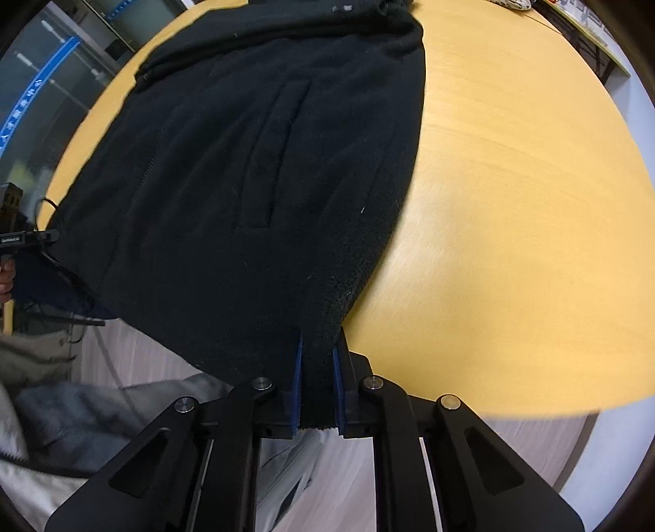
Need the closer of the table at (512,205) and the surface at (489,416) to the camera.
the surface at (489,416)
Camera distance of the surface at (243,269)?
15.7 centimeters
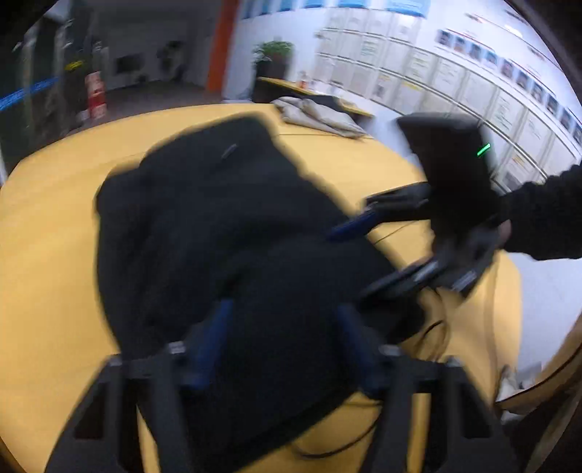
Need the closer of the surface at (180,324) and the surface at (110,165) to the camera.
the surface at (180,324)
Camera distance of the surface at (403,254)?
33.4 centimeters
